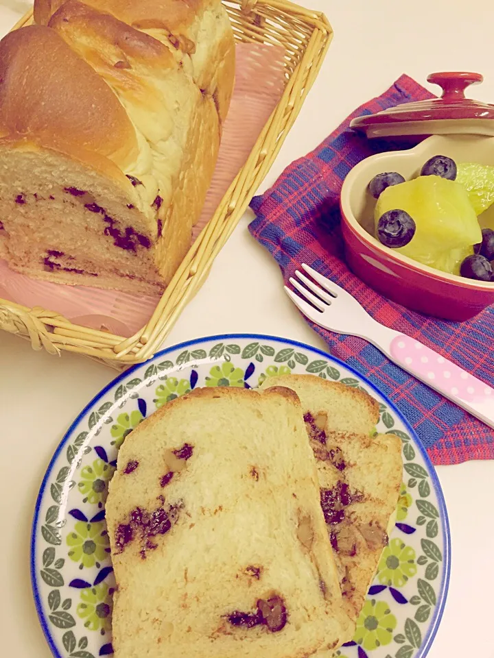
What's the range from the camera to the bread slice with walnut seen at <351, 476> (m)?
0.345
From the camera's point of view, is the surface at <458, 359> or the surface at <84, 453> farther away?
surface at <458, 359>
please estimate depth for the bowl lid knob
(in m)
0.428
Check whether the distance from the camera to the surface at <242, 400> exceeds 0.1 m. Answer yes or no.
yes
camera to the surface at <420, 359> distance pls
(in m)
0.392
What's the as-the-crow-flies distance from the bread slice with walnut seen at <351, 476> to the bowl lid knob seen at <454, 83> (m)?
0.232
